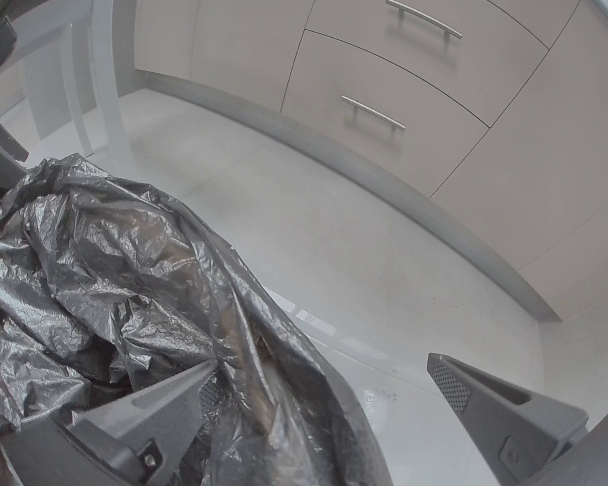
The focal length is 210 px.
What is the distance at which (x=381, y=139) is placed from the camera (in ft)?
1.43

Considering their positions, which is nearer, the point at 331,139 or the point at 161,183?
the point at 161,183

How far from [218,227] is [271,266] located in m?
0.13

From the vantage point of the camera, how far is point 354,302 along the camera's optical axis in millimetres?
368

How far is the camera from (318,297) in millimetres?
356

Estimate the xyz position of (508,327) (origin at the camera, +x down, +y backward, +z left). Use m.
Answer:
(0.269, -0.440, -0.660)

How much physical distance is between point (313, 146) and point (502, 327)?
822 mm

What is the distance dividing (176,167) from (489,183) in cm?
74.6

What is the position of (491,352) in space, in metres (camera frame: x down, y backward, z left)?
(0.291, -0.370, -0.500)

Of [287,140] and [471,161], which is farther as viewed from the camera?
[287,140]

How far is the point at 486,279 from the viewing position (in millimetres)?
536

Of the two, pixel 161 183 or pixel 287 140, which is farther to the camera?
pixel 287 140

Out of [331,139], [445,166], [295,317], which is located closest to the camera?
[295,317]

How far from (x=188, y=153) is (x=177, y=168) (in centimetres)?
6.8

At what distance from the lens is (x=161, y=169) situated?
436mm

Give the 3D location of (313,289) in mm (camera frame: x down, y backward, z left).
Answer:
(83, -363, -18)

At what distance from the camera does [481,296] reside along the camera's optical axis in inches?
18.89

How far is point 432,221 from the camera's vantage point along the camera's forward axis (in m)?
0.55

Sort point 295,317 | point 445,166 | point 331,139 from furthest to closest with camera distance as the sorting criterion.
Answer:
1. point 331,139
2. point 445,166
3. point 295,317

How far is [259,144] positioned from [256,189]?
0.21 m

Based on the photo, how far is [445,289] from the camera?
454mm

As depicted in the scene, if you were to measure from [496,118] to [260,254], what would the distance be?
545 millimetres

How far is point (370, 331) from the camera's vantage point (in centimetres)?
34.0
